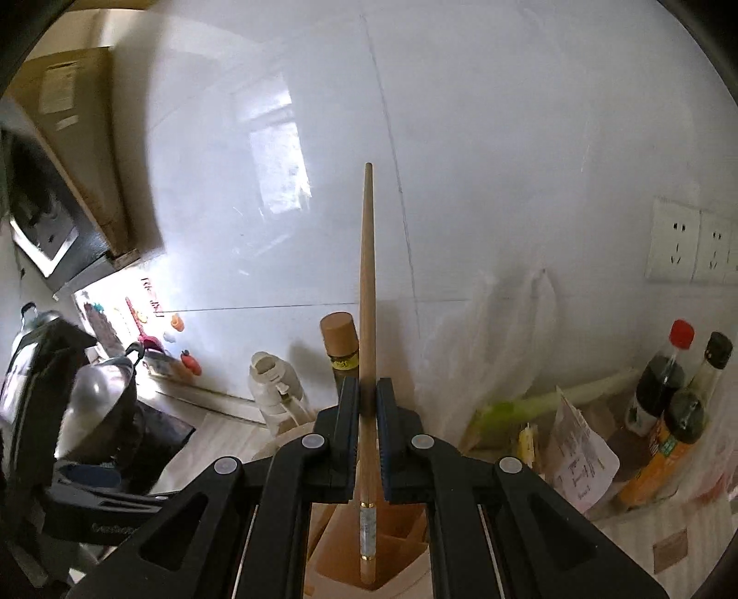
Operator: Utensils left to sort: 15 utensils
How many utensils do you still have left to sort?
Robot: I have 15 utensils left to sort.
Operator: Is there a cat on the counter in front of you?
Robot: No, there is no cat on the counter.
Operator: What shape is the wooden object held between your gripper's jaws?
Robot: It is a long, thin stick that tapers toward the top.
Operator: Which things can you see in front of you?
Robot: I can see a wooden stick in my gripper, a holder below it, several bottles, a clear plastic bag, wall sockets and a metal pan.
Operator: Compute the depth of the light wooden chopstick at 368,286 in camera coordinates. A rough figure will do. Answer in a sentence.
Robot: The light wooden chopstick at 368,286 sits 14 cm from the camera.
